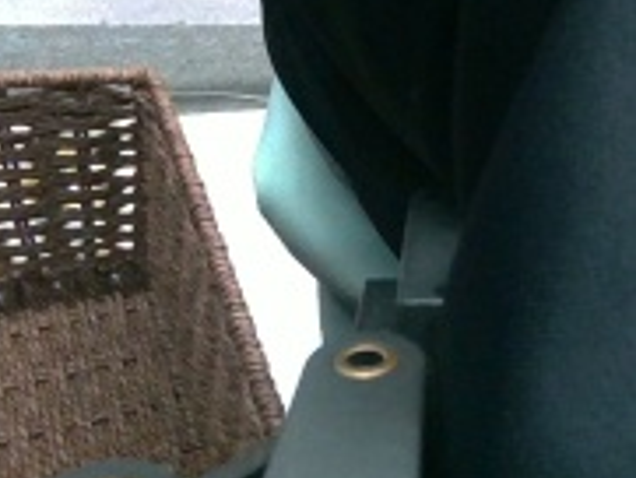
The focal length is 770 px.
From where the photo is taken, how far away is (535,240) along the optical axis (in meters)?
0.06

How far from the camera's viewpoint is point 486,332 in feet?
0.21

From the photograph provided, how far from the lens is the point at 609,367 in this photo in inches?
2.24

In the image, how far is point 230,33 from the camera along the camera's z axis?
1.74 metres

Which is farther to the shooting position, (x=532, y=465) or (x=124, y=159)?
(x=124, y=159)

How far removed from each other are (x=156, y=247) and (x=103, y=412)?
7.2cm

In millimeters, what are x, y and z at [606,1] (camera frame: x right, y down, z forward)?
(23, -19, 56)

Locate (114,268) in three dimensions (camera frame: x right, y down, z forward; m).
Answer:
(-0.096, 0.014, 0.399)

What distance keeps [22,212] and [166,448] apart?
11.8cm

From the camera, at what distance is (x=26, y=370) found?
1.162 feet

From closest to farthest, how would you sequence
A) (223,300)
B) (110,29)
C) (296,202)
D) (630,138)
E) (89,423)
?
(630,138)
(296,202)
(223,300)
(89,423)
(110,29)

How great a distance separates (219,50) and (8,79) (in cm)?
142.4

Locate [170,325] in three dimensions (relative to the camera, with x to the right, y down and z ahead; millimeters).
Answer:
(-62, 37, 356)

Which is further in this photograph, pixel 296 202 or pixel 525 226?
pixel 296 202

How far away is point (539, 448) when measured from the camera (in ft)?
0.20

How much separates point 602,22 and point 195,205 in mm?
235

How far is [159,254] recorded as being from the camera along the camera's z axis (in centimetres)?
35.2

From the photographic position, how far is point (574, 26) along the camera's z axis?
58mm

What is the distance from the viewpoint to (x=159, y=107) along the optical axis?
1.039 feet

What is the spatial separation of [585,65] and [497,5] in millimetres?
13

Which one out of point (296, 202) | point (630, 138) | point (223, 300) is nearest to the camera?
point (630, 138)

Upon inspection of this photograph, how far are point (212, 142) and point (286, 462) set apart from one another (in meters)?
0.46
